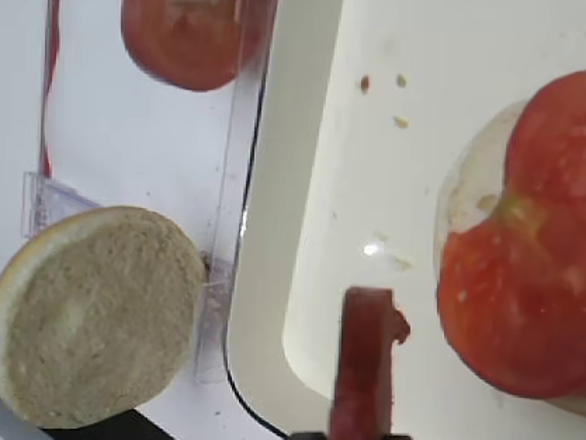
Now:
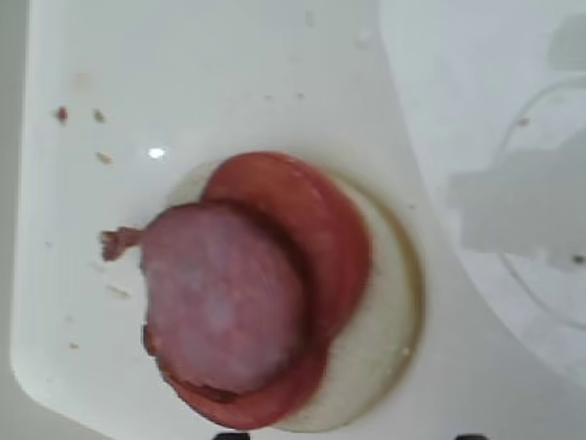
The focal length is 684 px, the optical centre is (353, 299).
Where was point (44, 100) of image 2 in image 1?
[348, 73]
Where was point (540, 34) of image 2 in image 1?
out of view
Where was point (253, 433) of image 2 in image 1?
[534, 422]
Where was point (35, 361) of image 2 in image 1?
[306, 340]
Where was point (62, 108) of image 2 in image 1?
[365, 77]
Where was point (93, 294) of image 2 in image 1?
[372, 266]
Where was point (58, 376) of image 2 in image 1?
[326, 355]
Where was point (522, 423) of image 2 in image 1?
out of view
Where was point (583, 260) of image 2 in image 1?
out of view
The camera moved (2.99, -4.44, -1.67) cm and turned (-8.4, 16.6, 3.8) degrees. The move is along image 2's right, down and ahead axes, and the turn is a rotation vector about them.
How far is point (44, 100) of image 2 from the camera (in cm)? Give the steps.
In image 1: (348, 73)
Lens distortion: small
Without the rotation = (348, 73) rotated by (8.4, -16.6, -3.8) degrees = (115, -53)
Shift in y = -53 - 100 = -153 px
Pixels from centre = -53 - 299 = -352 px
Depth = (focal length · move down - pixels from centre · move ahead) / shift = (684 · (-4.44) - (-352) · (-1.67)) / (-153) = (-3036.96 - 587.84) / (-153) = -3624.8 / (-153) = 23.7 cm
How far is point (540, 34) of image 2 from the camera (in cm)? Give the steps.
In image 1: out of view, so can't triangulate
Depth by eye ≈ 17.4 cm
